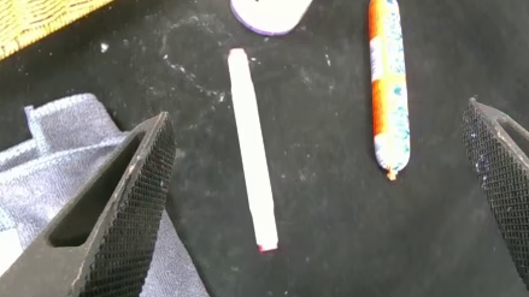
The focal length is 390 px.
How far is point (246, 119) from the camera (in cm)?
29.0
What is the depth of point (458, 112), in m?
0.37
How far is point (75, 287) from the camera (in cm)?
6.7
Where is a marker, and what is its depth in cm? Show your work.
Location: (251, 147)
Edges: (236, 48), (268, 250)
Apparent size = sqrt((268 - 236)^2 + (250 - 48)^2) = 205 px
True size: about 15.6 cm
Distance from the camera = focal length * true size / apparent size = 390 * 15.6 / 205 = 29.7 cm
